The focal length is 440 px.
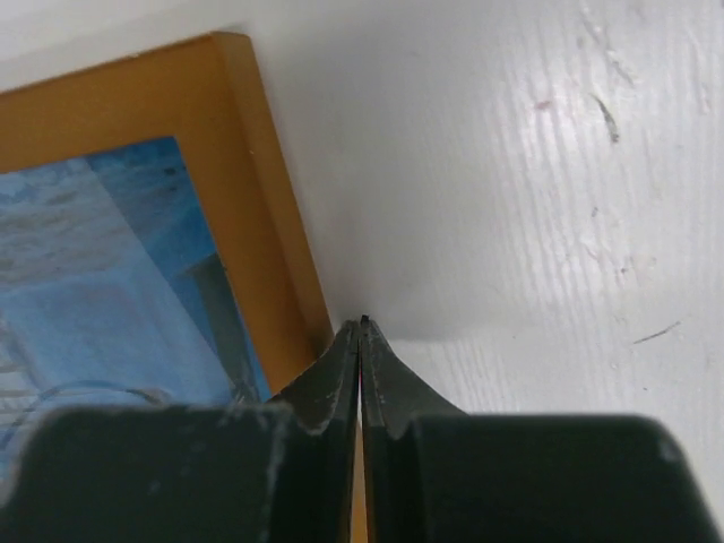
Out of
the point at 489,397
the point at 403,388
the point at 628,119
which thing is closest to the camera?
the point at 403,388

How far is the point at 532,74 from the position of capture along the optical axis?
0.108m

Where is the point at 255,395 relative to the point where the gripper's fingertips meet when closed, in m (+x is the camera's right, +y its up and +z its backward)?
(-0.038, -0.026, -0.012)

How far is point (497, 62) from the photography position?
0.108 metres

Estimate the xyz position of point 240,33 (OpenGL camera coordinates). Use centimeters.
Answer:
(-3.3, 6.6, -11.7)

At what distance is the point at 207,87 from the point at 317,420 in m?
0.082

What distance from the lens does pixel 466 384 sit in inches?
6.05

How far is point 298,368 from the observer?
13.9cm

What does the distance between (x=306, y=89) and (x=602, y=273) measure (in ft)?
0.328

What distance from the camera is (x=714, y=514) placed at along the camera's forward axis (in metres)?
0.162

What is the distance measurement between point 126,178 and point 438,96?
9.4cm

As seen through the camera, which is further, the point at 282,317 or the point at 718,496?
the point at 718,496

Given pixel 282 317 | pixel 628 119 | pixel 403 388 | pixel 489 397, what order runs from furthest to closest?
pixel 489 397, pixel 282 317, pixel 628 119, pixel 403 388

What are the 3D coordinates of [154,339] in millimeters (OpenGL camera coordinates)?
(-76, -23, -159)

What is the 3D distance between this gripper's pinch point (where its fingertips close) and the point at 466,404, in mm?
49

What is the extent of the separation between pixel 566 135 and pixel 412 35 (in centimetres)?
4.7

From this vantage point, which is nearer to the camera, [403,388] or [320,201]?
[403,388]

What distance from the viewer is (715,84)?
102 mm

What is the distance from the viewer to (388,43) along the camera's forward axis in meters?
0.111

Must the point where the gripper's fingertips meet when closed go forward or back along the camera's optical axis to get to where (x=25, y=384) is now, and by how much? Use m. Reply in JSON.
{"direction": "forward", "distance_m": 0.033}

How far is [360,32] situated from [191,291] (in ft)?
0.311

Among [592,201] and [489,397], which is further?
[489,397]

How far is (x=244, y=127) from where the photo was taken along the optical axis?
10.8 cm

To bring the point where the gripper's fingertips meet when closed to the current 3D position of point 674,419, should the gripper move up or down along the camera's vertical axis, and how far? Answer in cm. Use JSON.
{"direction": "down", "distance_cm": 3.0}

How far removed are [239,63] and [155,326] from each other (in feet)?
0.316

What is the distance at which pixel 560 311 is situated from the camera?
136 millimetres

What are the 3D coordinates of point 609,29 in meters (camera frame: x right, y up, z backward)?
(0.058, 0.058, -0.101)
